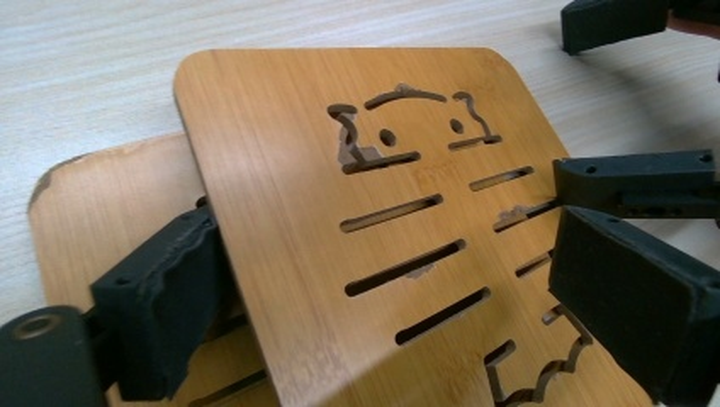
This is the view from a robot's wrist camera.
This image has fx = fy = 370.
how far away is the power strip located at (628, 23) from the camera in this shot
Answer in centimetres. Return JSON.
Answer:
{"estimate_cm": null}
The surface at (384, 306) — depth in centimetres? Return JSON.
Answer:
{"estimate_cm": 9.1}
Depth difference? the surface at (46, 195) vs. the surface at (163, 324). Answer in centimetres. Return JSON.
Answer:
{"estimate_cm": 3.5}
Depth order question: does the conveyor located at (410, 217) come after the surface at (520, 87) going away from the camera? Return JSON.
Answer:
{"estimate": null}
